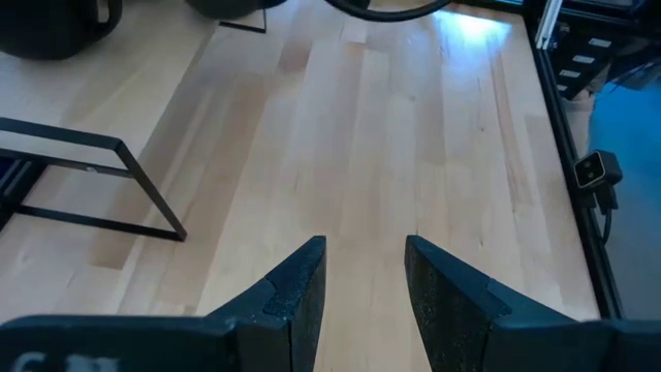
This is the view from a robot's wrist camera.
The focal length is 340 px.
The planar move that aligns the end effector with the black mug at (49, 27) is 25.1 cm left and 8.9 cm up.
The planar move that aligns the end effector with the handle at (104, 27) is 22.3 cm left and 9.2 cm up.
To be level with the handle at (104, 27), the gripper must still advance 24.2 cm.
